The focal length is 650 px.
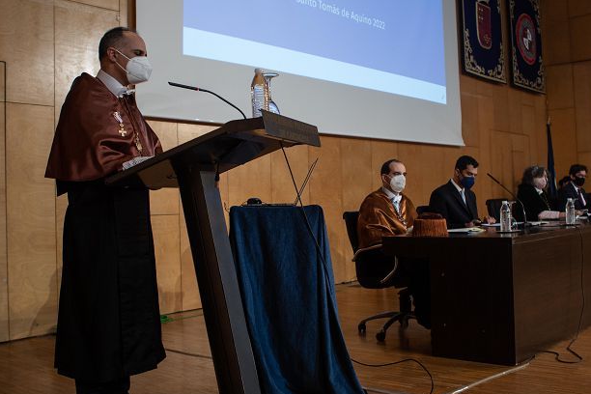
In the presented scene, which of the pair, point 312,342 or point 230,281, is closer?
point 230,281

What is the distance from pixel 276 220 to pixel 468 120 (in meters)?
6.13

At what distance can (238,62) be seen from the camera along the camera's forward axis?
186 inches

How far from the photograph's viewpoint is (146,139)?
7.29ft

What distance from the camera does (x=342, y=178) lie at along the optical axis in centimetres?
595

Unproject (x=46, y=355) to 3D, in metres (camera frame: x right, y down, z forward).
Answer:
(-1.27, 0.81, 3.44)

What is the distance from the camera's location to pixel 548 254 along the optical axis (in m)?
3.17

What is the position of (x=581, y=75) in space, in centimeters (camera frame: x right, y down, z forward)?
(430, -182, 958)

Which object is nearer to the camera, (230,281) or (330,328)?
(230,281)

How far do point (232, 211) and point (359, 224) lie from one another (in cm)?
166

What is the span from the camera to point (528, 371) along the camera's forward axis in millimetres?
2772

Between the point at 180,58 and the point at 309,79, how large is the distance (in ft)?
4.12

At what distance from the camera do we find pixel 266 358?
228 cm

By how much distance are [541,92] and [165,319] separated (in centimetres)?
735

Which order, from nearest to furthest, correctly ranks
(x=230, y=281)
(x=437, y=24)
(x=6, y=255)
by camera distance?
(x=230, y=281) → (x=6, y=255) → (x=437, y=24)

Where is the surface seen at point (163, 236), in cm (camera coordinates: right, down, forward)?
(-91, 27, 456)

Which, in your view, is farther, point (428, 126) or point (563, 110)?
point (563, 110)

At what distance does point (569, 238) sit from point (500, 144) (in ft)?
17.7

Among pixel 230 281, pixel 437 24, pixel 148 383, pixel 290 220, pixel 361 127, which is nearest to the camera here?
pixel 230 281

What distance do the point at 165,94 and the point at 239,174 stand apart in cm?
99

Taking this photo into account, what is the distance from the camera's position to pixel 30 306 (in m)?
3.90

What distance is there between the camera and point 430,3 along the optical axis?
22.7 ft

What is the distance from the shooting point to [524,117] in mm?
9257
